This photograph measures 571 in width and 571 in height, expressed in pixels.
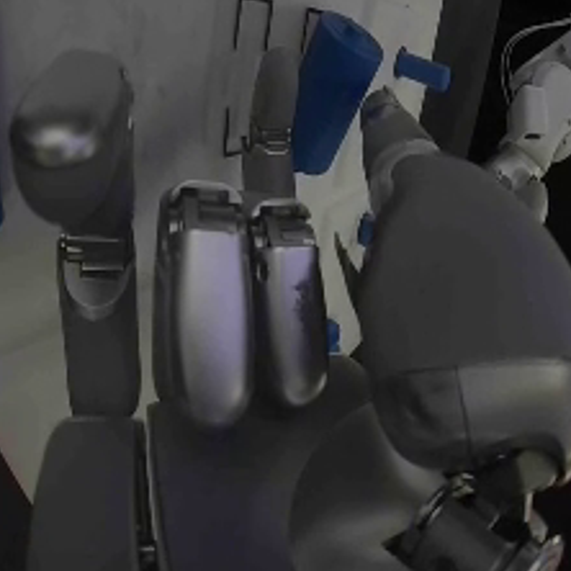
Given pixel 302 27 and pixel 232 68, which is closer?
pixel 232 68

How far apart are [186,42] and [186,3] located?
0.012m

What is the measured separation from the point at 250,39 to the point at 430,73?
156mm

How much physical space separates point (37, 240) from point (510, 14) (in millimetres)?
1401

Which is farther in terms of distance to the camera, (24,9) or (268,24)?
(268,24)

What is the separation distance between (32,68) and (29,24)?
0.011m

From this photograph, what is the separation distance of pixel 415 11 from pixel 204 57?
211mm

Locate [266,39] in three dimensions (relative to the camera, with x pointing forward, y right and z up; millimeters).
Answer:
(130, -10, 83)

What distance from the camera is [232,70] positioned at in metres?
0.128

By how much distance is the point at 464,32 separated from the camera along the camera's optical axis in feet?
1.178

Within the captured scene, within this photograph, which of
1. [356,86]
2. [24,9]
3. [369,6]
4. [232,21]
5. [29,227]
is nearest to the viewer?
[24,9]

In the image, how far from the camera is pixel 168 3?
102 mm

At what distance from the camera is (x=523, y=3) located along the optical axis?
2.818ft

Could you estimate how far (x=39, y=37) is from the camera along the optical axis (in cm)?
7.7

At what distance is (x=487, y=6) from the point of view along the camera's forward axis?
40.9 cm

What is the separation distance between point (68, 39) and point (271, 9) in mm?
81

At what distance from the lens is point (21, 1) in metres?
0.068

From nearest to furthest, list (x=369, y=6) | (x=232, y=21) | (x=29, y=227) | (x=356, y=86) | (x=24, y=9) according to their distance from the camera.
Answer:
(x=24, y=9), (x=29, y=227), (x=232, y=21), (x=356, y=86), (x=369, y=6)

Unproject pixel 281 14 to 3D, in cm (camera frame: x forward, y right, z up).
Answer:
(14.0, -0.4, 10.0)

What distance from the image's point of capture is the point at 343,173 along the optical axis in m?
0.241

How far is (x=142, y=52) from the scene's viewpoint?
0.342ft

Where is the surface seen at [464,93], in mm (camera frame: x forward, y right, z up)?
(452, 280, 227)
